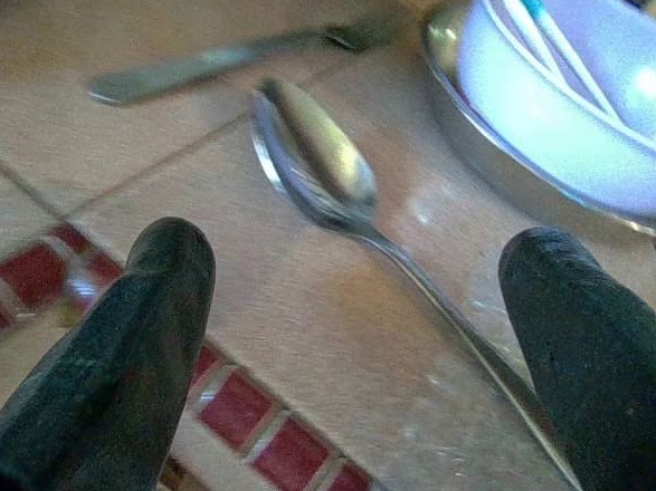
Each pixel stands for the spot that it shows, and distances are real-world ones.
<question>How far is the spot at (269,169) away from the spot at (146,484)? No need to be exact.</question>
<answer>122 millimeters</answer>
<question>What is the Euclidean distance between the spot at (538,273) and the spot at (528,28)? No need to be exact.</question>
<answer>148 millimeters</answer>
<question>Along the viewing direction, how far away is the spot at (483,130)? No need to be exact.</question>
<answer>184 millimeters</answer>
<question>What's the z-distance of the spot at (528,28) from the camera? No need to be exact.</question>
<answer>189 millimeters</answer>
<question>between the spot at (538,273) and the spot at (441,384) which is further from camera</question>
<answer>the spot at (441,384)</answer>
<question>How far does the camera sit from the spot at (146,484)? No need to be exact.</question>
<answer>69 millimeters</answer>
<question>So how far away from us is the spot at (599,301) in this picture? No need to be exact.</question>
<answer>70 millimeters</answer>
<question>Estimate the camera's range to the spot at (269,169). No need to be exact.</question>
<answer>171 millimeters</answer>
